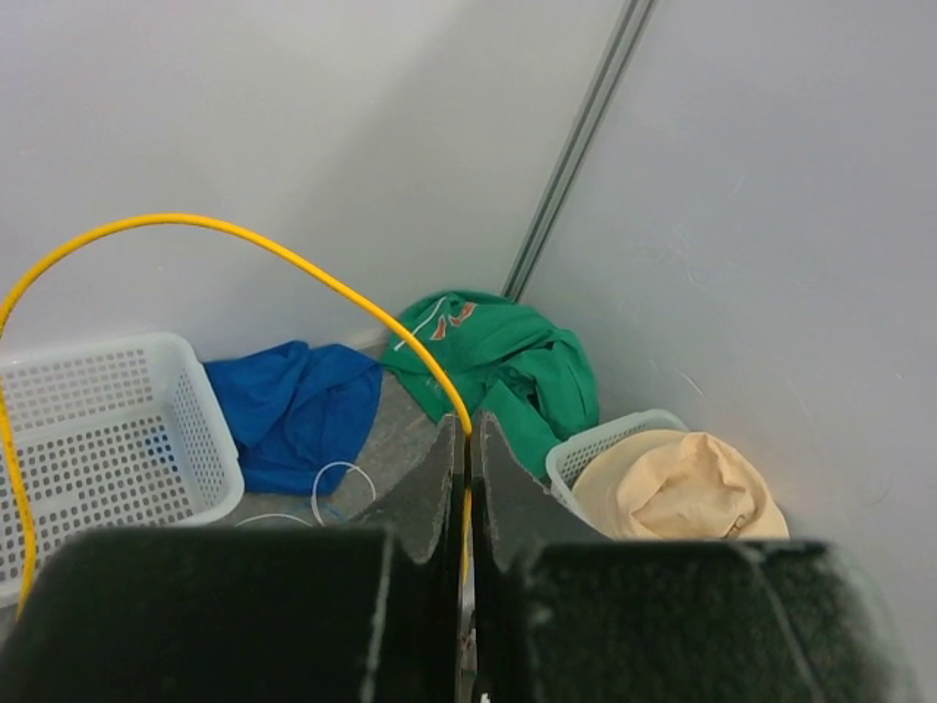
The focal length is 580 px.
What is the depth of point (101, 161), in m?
0.53
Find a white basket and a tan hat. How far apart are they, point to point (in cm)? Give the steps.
White basket: at (122, 432), depth ≈ 69.5 cm
Tan hat: at (668, 484), depth ≈ 75.5 cm
Difference in the image plane ≈ 69.0 cm
Depth difference = 75.5 - 69.5 = 6.0 cm
Total distance = √(difference in the image plane² + depth difference²) = √(69.0² + 6.0²) = 69.3 cm
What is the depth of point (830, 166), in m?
0.64
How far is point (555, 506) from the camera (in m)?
0.09
